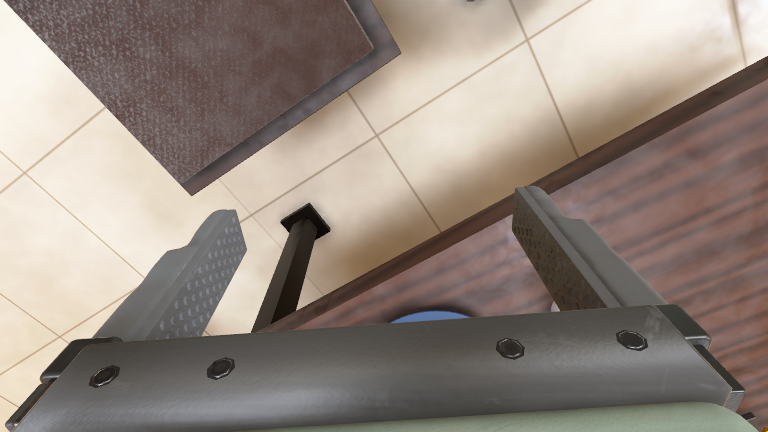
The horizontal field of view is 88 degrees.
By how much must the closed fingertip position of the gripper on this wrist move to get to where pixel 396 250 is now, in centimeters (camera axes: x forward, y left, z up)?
(125.5, -4.7, -12.1)

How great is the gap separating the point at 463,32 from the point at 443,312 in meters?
0.842

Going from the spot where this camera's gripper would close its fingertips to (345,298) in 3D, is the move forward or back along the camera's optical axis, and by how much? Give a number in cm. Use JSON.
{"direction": "forward", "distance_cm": 41.5}

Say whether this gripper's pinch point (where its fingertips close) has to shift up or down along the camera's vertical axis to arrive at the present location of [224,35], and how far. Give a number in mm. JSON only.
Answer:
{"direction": "up", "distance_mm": 272}

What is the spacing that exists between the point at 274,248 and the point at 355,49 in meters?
0.942

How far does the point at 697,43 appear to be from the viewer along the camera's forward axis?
111.7 cm

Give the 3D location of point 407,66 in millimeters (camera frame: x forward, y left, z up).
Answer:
(1134, -67, 424)

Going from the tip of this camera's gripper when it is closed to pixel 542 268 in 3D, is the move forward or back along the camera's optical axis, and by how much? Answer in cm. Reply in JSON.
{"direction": "back", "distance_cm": 3.0}

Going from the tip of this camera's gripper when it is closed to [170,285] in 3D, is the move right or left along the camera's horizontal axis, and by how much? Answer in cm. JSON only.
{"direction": "left", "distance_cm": 5.9}

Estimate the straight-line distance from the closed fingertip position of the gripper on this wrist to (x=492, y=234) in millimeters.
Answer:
388

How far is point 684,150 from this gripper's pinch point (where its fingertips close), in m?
0.481

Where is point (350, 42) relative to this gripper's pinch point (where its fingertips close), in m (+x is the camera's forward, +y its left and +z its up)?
(0.443, 0.048, 0.265)

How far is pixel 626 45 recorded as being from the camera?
1117 millimetres

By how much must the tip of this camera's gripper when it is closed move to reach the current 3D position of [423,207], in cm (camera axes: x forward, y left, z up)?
(117.7, -13.6, 3.0)

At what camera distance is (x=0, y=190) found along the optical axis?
129.0cm

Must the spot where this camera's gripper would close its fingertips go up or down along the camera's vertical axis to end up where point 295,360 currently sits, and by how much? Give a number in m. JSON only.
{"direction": "down", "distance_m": 0.024}

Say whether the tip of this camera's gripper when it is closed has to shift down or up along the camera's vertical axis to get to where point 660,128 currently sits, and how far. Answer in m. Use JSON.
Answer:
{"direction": "up", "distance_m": 0.106}

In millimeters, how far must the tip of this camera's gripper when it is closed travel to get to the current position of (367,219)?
1197

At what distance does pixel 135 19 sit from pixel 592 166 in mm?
670

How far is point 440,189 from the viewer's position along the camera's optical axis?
1.312 metres
